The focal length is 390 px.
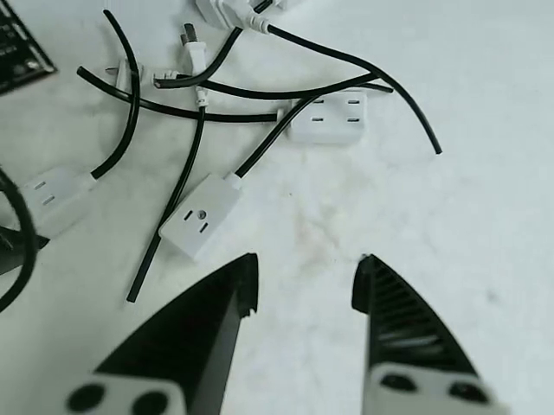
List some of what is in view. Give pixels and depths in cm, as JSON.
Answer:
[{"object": "white outlet socket", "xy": [200, 217], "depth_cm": 22.9}]

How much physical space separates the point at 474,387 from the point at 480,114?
23.1cm

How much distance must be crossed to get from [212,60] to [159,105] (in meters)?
0.048

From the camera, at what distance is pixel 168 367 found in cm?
8.2

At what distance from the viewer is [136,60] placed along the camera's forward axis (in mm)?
263

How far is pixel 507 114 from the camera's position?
0.262 m

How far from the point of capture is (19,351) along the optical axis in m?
0.230

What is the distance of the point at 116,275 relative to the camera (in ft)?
0.783

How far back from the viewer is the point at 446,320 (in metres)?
0.238

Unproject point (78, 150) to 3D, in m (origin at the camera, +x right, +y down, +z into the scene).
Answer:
(-0.132, -0.037, 0.252)

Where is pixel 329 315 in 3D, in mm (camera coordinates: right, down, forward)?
(27, 65, 237)

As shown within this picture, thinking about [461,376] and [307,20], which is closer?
[461,376]

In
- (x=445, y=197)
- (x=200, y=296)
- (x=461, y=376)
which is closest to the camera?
(x=461, y=376)

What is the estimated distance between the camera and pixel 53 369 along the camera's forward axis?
22.8 cm

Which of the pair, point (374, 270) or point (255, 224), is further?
point (255, 224)

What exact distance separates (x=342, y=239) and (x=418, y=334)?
15.3cm

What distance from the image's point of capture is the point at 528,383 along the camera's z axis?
0.764ft

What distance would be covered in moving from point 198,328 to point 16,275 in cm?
20.0
